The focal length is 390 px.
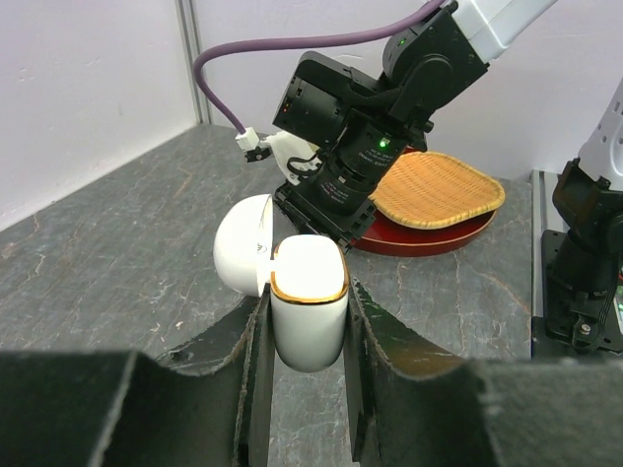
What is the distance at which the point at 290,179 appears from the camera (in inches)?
16.10

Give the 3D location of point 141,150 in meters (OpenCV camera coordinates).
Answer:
(-0.344, -0.169, 0.783)

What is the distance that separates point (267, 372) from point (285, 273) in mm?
27

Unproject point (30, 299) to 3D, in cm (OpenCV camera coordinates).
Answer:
(-32.9, 7.7, 45.1)

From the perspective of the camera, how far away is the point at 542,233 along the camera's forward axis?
1.763ft

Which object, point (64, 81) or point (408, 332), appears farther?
point (64, 81)

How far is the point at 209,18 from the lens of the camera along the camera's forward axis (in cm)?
80.2

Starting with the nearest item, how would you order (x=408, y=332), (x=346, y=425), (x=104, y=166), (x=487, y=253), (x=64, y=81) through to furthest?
1. (x=408, y=332)
2. (x=346, y=425)
3. (x=487, y=253)
4. (x=64, y=81)
5. (x=104, y=166)

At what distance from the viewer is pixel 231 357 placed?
0.074m

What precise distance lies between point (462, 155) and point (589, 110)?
0.686 feet

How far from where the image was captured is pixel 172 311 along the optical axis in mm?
435

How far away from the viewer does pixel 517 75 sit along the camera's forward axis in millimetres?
634

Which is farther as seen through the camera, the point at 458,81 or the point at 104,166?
the point at 104,166

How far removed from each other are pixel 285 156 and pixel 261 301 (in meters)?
0.318

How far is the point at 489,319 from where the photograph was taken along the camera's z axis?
0.422 metres

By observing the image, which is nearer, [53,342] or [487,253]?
[53,342]

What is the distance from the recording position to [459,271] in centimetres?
48.5

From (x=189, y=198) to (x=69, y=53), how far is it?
30.2cm

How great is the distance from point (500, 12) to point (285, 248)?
10.51 inches

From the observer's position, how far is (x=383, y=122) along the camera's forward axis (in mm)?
331

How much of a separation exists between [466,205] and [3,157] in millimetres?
685

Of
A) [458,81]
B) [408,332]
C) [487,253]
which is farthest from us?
[487,253]

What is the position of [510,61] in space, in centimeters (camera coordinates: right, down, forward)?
(32.7, -28.3, 62.7)
